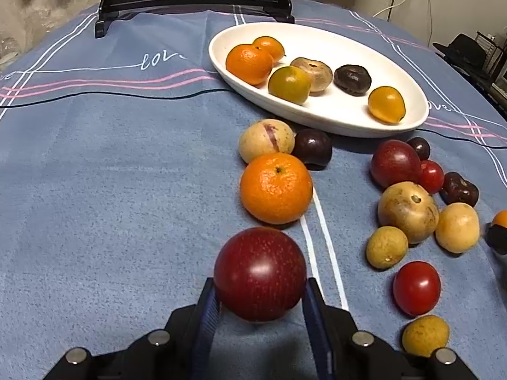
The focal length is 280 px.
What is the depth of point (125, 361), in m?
0.063
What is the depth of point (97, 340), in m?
0.117
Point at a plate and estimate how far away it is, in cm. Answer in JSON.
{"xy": [329, 46], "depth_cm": 35.1}
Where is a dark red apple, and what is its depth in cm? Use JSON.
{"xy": [260, 264], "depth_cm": 10.0}
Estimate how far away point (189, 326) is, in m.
0.084
